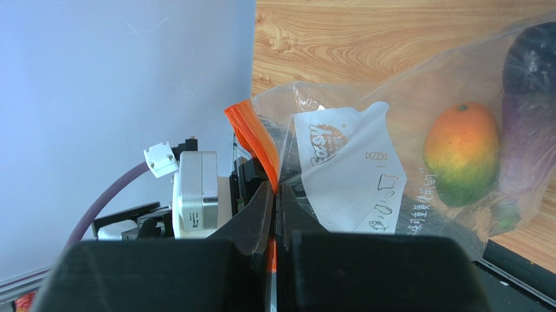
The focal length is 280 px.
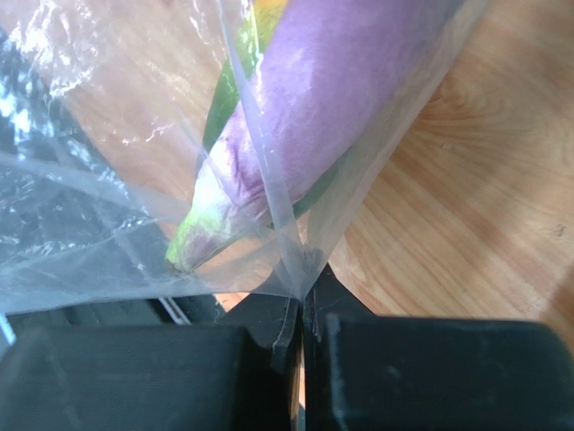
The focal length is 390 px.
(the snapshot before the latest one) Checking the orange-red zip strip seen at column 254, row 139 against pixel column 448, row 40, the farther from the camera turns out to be pixel column 448, row 40.
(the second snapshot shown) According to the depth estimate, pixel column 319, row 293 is 3.9 inches from the camera.
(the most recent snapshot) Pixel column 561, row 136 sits 6.0 inches from the camera.
